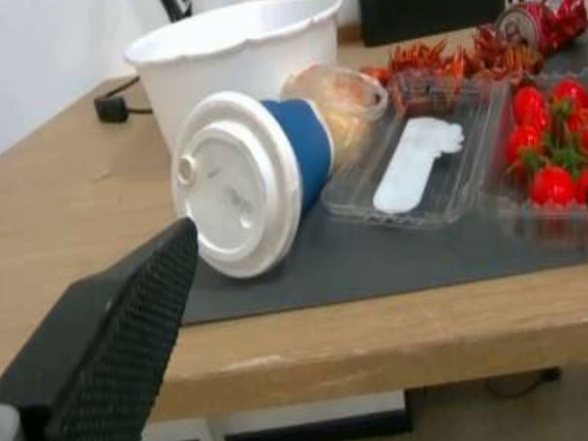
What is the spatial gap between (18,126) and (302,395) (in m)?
0.894

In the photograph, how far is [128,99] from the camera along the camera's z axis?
76.3 centimetres

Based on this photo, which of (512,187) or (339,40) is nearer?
(512,187)

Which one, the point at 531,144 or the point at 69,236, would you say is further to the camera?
the point at 69,236

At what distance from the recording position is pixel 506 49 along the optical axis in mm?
462

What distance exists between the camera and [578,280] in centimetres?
22.7

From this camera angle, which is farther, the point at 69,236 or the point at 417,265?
the point at 69,236

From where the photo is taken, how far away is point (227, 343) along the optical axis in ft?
0.857

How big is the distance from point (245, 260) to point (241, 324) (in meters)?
0.031

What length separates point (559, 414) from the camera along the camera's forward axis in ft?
3.331

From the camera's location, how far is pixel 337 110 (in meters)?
0.369

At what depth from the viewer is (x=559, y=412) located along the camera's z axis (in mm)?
1019

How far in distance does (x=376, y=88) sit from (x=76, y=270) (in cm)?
25.7

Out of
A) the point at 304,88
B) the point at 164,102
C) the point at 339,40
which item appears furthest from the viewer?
the point at 339,40

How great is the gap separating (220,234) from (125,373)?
0.641 ft

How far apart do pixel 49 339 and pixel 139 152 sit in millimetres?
485

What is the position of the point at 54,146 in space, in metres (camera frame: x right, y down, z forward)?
(-0.308, -0.073, 0.644)

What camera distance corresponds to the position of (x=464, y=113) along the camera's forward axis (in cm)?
38.5

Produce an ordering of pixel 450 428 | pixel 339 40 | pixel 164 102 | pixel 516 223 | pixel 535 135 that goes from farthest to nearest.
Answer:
1. pixel 450 428
2. pixel 339 40
3. pixel 164 102
4. pixel 535 135
5. pixel 516 223

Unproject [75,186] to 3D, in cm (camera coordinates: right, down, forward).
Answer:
(-22.3, -2.7, 51.0)

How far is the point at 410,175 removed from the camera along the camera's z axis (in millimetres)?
329

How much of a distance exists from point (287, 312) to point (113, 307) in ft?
0.598

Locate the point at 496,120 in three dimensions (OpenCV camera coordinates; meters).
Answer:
(0.148, -0.054, 0.325)
